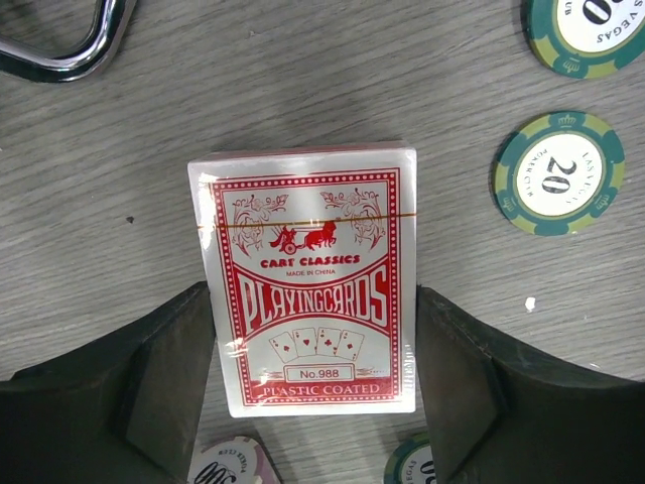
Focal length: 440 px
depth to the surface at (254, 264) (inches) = 5.1
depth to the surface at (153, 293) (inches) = 6.4
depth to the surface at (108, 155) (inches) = 5.7
